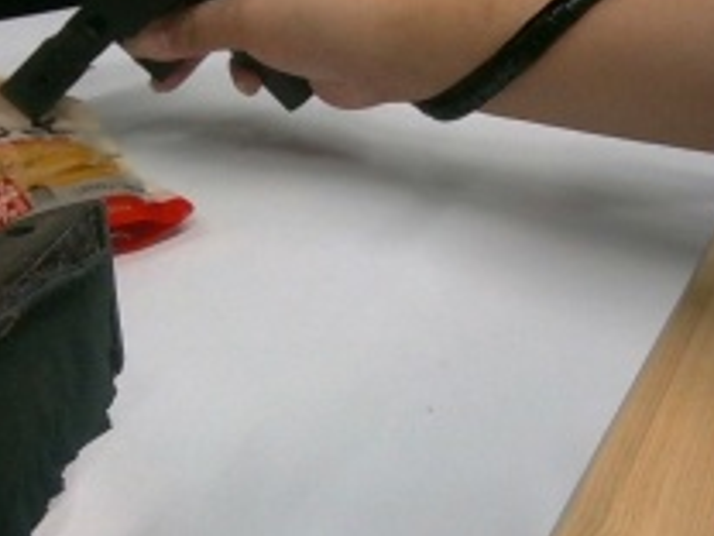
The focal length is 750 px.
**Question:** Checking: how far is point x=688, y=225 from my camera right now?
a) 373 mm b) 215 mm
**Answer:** a)

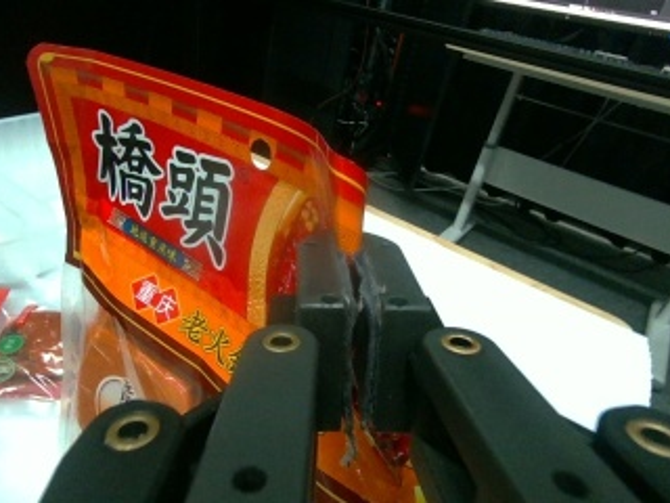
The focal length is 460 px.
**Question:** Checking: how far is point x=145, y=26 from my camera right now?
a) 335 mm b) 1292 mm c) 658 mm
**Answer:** b)

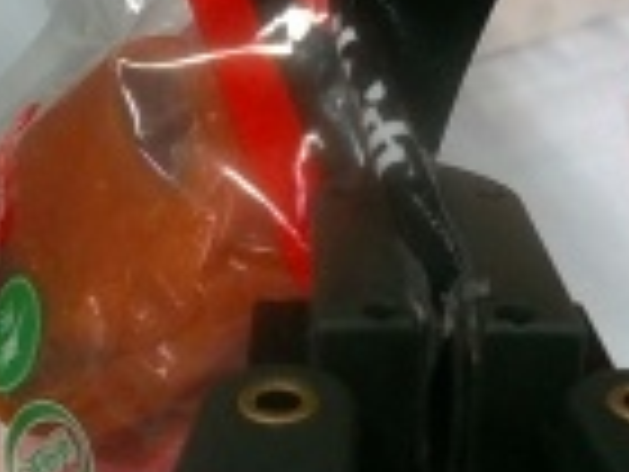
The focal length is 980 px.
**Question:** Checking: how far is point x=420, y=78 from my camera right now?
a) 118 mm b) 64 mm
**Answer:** a)

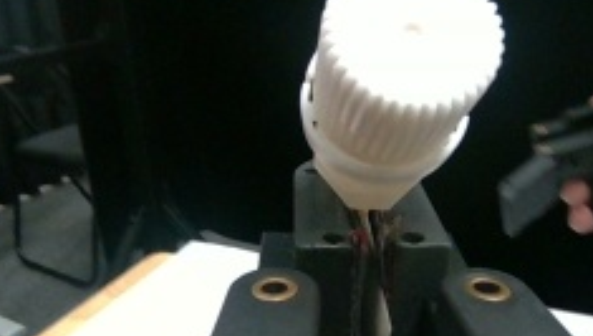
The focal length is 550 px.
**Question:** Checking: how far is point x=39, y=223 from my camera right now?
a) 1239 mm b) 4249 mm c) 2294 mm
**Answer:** c)

